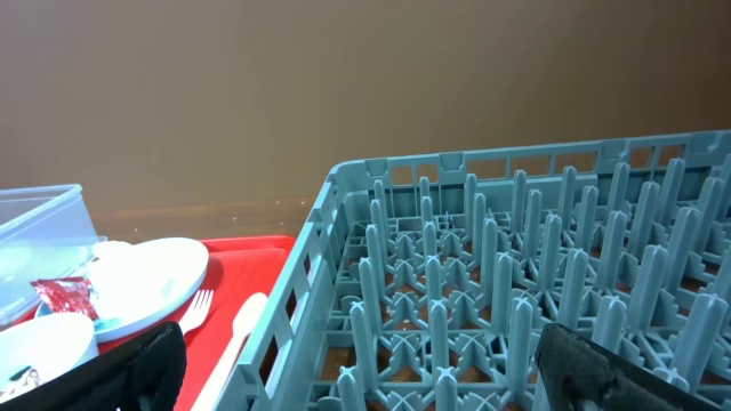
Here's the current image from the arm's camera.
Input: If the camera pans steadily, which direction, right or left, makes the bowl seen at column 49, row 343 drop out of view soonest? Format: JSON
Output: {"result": "right"}
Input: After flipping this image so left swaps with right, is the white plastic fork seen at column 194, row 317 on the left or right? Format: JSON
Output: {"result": "right"}
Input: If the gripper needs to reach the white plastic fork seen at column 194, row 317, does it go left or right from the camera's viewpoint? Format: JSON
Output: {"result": "left"}
